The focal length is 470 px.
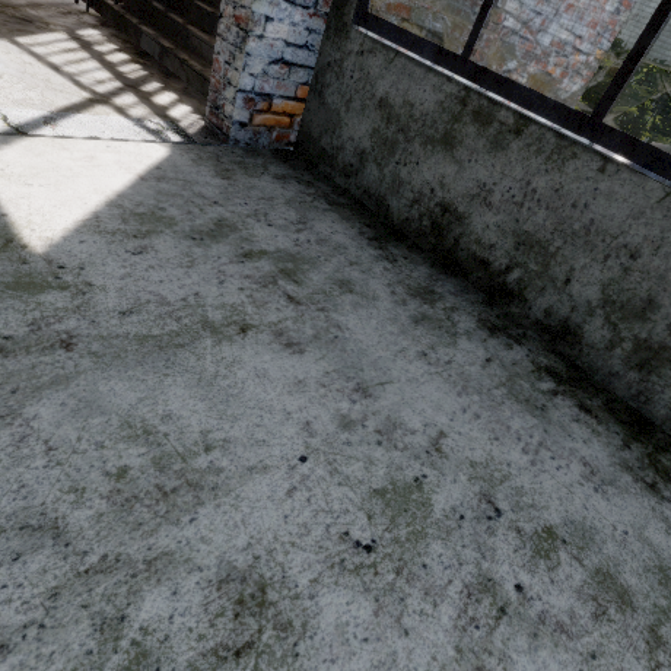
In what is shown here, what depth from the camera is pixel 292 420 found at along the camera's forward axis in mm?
1369

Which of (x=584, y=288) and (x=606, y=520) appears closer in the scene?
(x=606, y=520)

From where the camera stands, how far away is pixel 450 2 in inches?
129

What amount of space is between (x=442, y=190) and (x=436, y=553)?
1870mm

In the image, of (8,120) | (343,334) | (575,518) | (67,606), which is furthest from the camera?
(8,120)

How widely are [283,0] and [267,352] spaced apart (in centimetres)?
210

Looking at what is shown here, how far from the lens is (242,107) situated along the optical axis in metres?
2.77

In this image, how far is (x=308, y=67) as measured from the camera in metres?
2.89

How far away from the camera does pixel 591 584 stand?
1.26 metres

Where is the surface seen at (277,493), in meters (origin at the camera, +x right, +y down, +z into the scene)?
(-0.14, 0.40, 1.17)

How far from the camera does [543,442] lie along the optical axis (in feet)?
5.43

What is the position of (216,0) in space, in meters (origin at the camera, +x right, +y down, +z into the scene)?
(-1.02, -2.88, 4.04)

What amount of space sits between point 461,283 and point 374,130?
1044mm

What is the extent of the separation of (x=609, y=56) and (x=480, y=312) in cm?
2929

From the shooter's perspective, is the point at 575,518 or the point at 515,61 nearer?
the point at 575,518

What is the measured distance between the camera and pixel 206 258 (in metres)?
1.87

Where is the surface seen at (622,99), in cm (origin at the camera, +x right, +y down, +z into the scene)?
(1253, -1030, 2032)

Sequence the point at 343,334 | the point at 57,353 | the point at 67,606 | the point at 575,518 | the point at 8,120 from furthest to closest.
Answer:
1. the point at 8,120
2. the point at 343,334
3. the point at 575,518
4. the point at 57,353
5. the point at 67,606

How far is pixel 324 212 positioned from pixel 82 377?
5.46 feet

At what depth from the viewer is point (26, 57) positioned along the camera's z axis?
9.55 ft

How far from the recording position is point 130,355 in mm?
1367

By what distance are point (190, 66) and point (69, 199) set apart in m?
2.14

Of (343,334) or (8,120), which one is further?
(8,120)
